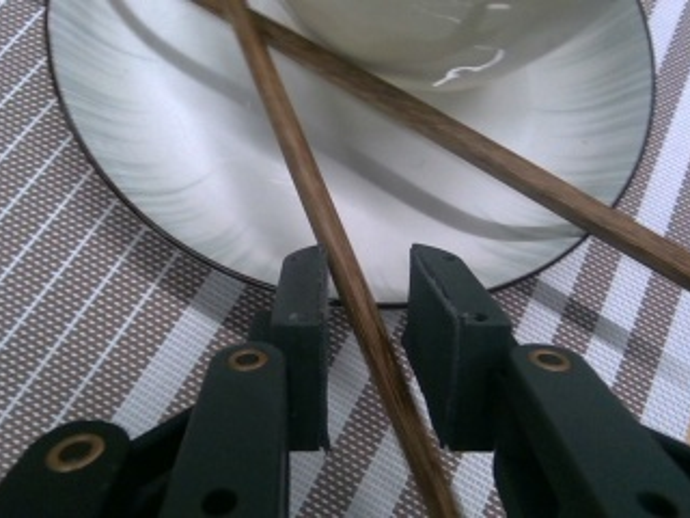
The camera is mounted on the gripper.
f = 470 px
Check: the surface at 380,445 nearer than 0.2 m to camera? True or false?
true

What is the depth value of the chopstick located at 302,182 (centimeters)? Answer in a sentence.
The chopstick located at 302,182 lies at roughly 10.8 cm from the camera.

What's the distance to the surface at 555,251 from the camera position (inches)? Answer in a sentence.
The camera sees the surface at 555,251 at a depth of 5.0 in.

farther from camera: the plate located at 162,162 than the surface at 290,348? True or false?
true

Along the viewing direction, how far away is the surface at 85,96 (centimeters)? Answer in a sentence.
Looking through the camera, the surface at 85,96 is about 12.3 cm away.

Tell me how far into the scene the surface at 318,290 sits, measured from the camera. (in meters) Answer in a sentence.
Relative to the camera, the surface at 318,290 sits at a depth of 0.084 m.

